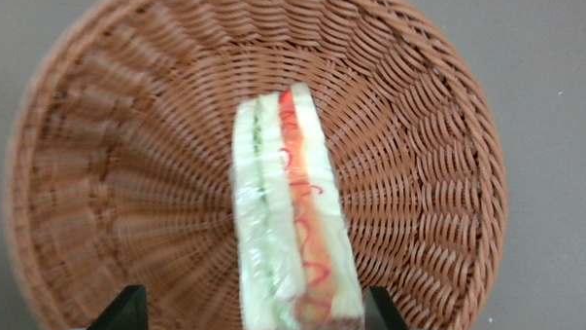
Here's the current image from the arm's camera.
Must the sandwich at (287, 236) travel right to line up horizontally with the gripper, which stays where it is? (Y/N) N
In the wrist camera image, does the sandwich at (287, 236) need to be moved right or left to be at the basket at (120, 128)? Left
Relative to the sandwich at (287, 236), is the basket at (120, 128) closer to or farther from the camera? Farther
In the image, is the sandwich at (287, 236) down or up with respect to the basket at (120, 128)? Down
